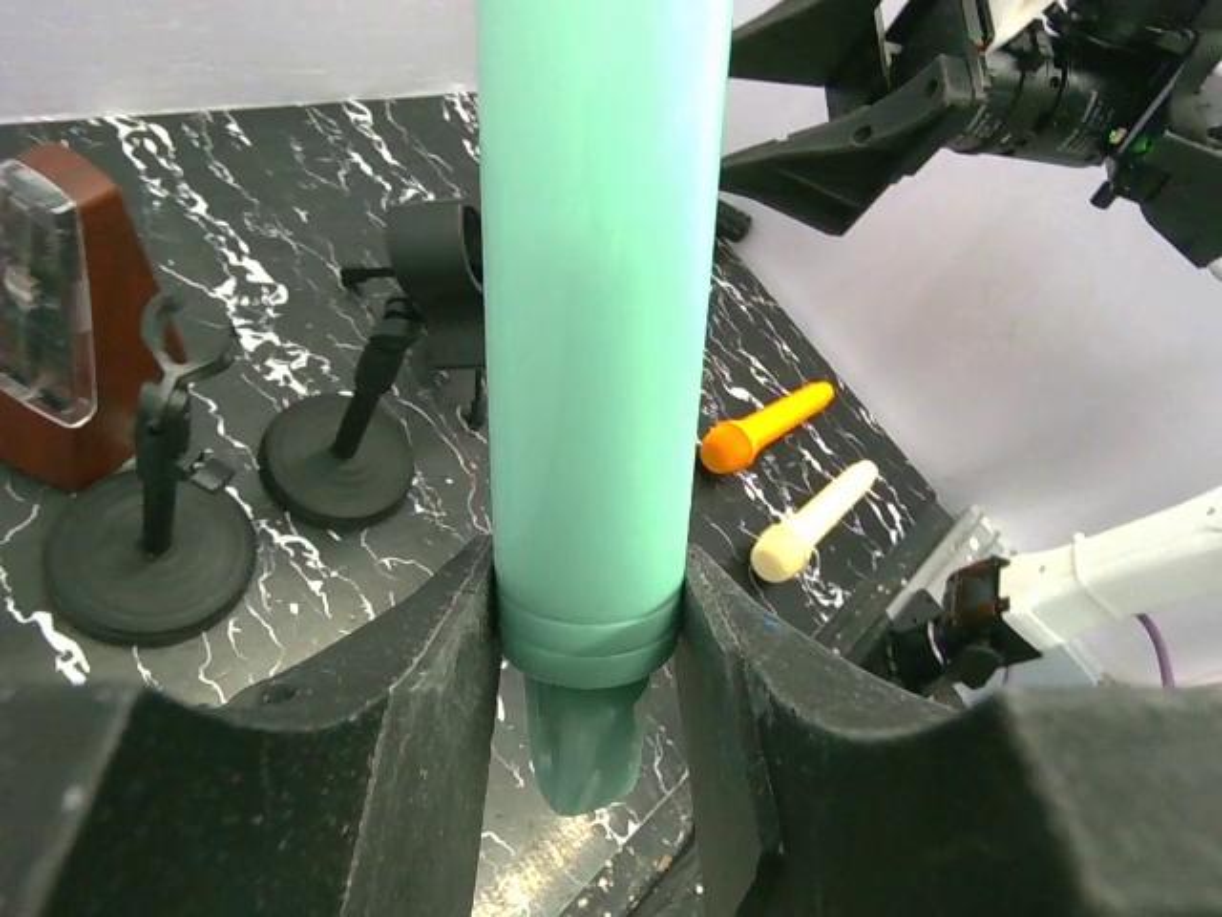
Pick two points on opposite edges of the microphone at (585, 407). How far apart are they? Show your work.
True size ≈ 3.1 cm
Edges: (489, 407), (699, 407)
Size in the image = 699 - 489 = 210 px
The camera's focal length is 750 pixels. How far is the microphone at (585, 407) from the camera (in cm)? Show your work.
Distance from the camera = focal length × true size / size in the image = 750 × 3.1 / 210 = 11.1 cm
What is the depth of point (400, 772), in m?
0.069
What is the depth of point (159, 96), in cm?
63.3
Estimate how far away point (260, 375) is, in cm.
56.3
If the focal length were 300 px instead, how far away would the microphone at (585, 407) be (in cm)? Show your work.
Distance from the camera = focal length × true size / size in the image = 300 × 3.1 / 210 = 4.4 cm
